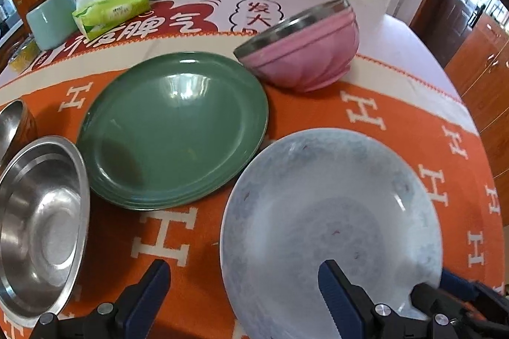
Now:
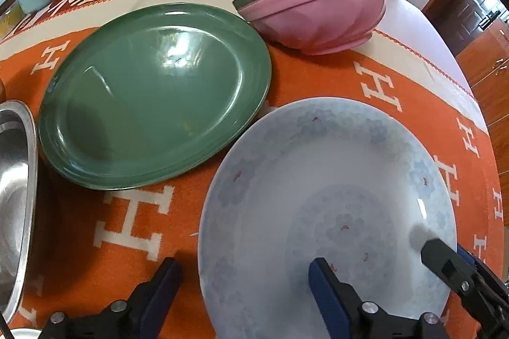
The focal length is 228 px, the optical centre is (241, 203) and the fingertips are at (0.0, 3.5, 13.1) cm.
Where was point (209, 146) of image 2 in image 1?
[224, 174]
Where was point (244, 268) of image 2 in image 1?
[255, 266]
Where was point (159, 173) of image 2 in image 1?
[185, 196]
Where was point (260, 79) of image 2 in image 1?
[260, 117]
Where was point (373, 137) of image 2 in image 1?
[355, 156]
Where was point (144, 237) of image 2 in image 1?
[174, 248]
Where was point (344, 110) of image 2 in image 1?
[328, 137]
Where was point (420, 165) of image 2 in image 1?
[400, 175]
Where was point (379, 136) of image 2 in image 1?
[361, 154]
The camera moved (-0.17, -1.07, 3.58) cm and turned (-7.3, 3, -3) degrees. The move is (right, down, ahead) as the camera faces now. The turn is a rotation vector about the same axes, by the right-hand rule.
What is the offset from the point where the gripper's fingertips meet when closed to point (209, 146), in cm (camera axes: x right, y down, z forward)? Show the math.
In image 1: (224, 174)
Lens distortion: small
With the camera's turn undone = (224, 174) rotated by (7.3, -3, 3) degrees = (214, 142)
Shift in x = 214 - 209 = 5 px, too small to triangulate
Estimated depth ~ 12.3 cm
Right of the camera = (x - centre x) * depth / focal length = (209 - 241) * 12.3 / 228 = -1.7 cm
Down from the camera = (y - centre y) * depth / focal length = (146 - 203) * 12.3 / 228 = -3.1 cm
Offset = (right, down, depth) - fingertips = (-1.7, -3.1, 12.3) - (0.0, 3.5, 13.1) = (-1.7, -6.6, -0.8) cm
If I closed now, would that point be between the fingertips? no
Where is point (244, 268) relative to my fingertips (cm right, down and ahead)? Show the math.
In image 1: (255, 266)
Lens distortion: small
With the camera's turn undone = (255, 266) rotated by (7.3, -3, 3) degrees = (240, 236)
Shift in y = 236 - 268 = -32 px
Pixels from centre = 236 - 203 = 33 px
Depth = (focal length * move down - pixels from centre * move ahead) / shift = (228 * (-1.07) - 33 * 3.58) / (-32) = (-243.96 - 118.14) / (-32) = -362.1 / (-32) = 11.3 cm
Right of the camera = (x - centre x) * depth / focal length = (244 - 241) * 11.3 / 228 = 0.1 cm
Down from the camera = (y - centre y) * depth / focal length = (268 - 203) * 11.3 / 228 = 3.2 cm
Offset = (right, down, depth) - fingertips = (0.1, 3.2, 11.3) - (0.0, 3.5, 13.1) = (0.1, -0.3, -1.8) cm
If I closed now, would that point be between the fingertips? yes
